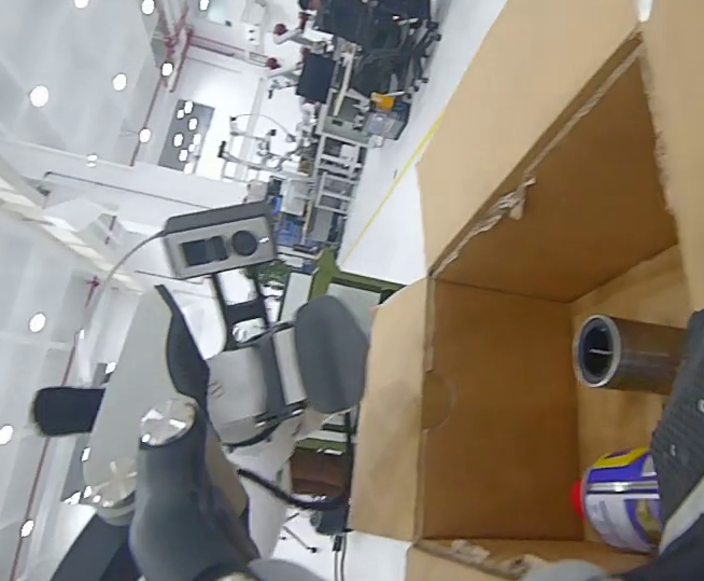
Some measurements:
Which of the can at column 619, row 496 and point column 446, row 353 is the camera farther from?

Point column 446, row 353

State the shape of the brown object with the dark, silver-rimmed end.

cylindrical

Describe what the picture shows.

A tilted view of a bright workshop shows a robot arm beside an open cardboard box holding a brown cylinder and a blue and yellow can with a red cap.

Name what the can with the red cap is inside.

an open cardboard box

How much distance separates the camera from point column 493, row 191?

13.6 inches

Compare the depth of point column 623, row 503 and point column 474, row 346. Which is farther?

Point column 474, row 346

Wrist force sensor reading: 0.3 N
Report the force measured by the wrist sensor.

0.3 N

